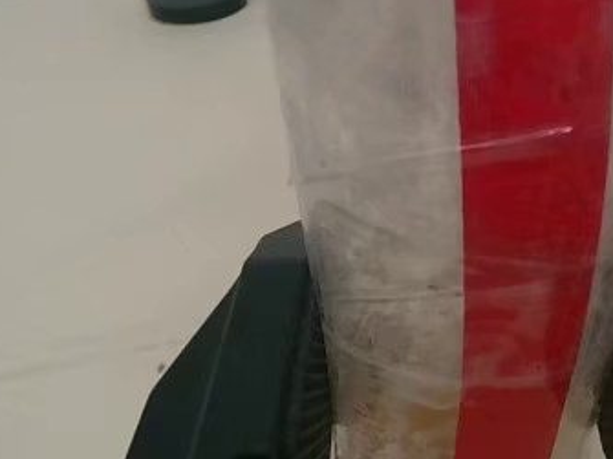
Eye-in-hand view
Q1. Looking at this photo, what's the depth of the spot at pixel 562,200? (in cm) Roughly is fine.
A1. The camera is 6 cm from the spot at pixel 562,200.

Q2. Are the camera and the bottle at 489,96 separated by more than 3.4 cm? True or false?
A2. true

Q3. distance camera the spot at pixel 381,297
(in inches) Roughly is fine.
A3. Looks like 3 in.

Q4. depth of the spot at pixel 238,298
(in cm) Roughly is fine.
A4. Around 7 cm.

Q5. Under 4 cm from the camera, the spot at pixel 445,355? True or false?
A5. false

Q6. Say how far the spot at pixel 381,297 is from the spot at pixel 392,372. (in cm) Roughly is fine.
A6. It comes to 1 cm.

